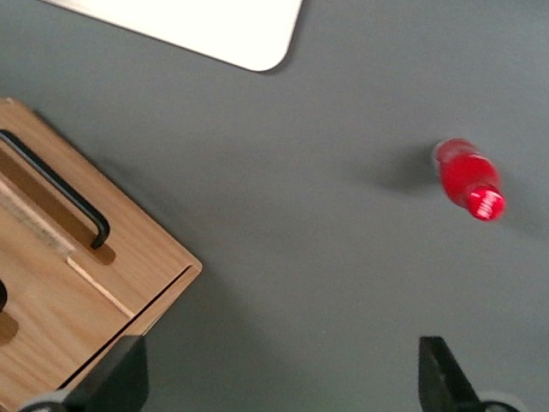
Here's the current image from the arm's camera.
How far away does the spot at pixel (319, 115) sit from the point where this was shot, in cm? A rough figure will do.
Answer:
55cm
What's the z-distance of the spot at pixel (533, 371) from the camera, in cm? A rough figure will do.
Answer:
59cm
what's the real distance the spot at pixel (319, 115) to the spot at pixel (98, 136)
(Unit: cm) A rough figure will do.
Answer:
30cm
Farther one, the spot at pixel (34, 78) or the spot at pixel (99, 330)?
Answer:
The spot at pixel (34, 78)
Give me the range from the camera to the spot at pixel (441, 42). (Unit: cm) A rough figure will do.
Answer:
50cm
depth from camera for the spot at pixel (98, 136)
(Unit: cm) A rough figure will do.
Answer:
62cm
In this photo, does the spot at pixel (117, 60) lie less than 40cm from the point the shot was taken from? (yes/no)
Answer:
No
